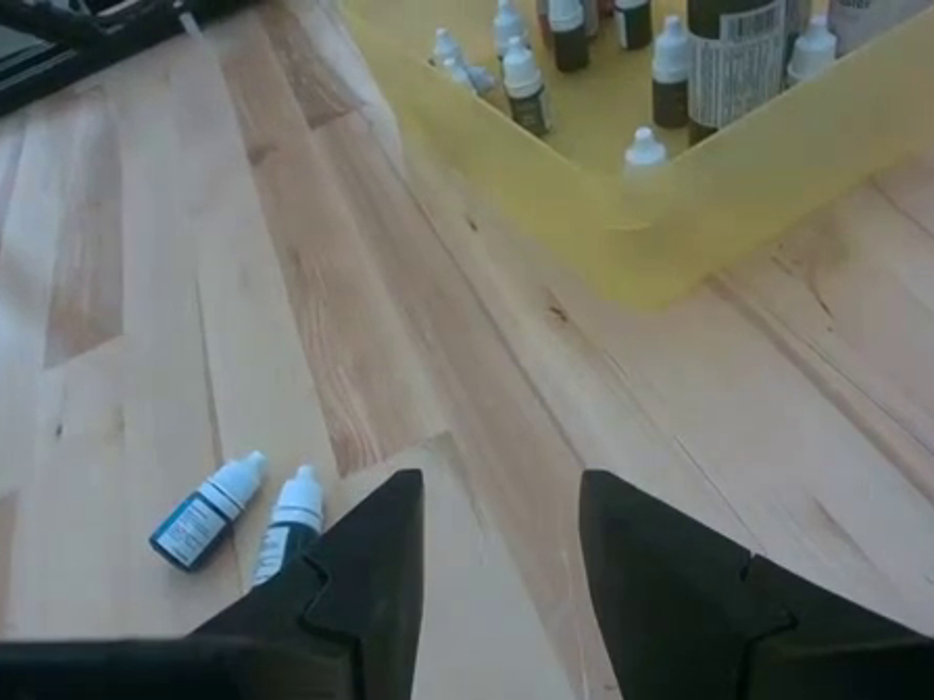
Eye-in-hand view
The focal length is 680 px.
Q1. If the image were mirrored left-to-right, which side would the small whitish food coloring bottle at (526,92) be on relative to the white cap at (818,42), left or right?
A1. right

Q2. If the white cap at (818,42) were nudged slightly to the right in the image, would the gap between it and the small whitish food coloring bottle at (526,92) in the photo shrink?
A2. no

